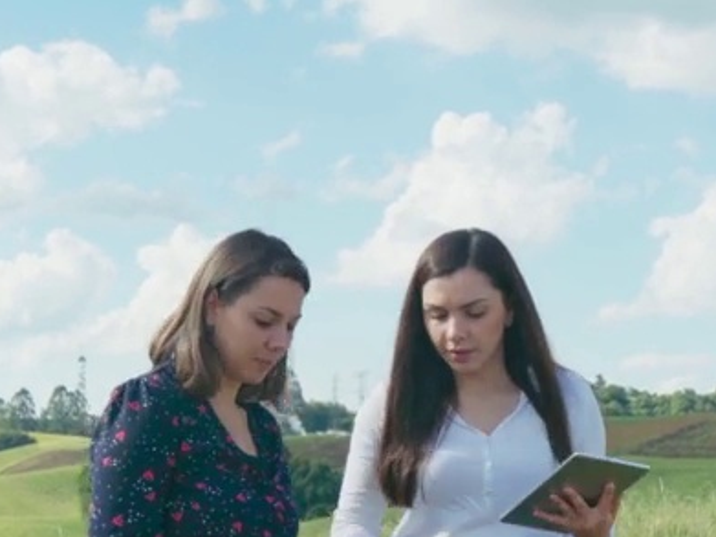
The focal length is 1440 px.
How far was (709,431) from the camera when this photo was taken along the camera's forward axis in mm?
49411

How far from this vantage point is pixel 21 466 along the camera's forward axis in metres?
69.9

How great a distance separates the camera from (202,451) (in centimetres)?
321

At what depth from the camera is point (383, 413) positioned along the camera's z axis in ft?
12.5

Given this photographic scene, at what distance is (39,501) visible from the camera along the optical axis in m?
57.7

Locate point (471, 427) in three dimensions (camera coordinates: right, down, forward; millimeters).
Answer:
(299, 422, 3779)

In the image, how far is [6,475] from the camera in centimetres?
6573

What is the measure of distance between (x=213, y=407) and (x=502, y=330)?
87 centimetres

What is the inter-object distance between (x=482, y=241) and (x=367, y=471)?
2.25 ft

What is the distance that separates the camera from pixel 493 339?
12.1 ft

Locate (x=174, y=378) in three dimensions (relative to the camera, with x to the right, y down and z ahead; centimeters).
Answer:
(-41, 25, 325)

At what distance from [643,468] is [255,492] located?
0.91m

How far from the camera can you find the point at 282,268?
126 inches

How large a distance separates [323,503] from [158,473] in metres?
32.7

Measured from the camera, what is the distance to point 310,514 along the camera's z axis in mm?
34115

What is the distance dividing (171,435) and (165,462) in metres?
0.06

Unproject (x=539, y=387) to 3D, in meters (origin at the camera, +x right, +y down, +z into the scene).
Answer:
(0.48, 0.32, 3.85)
